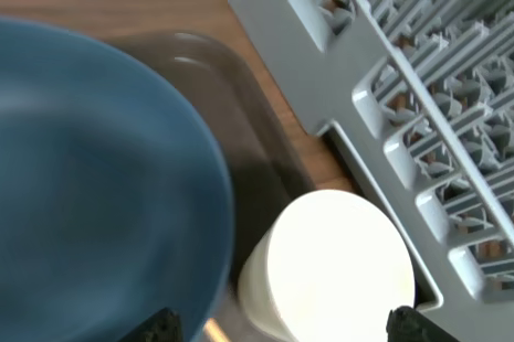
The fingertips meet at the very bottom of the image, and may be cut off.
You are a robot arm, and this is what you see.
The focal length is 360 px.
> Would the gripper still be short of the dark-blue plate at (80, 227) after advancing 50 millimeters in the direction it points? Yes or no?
Yes.
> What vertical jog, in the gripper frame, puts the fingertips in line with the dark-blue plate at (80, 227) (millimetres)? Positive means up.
-30
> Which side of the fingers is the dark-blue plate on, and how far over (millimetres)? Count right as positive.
-114
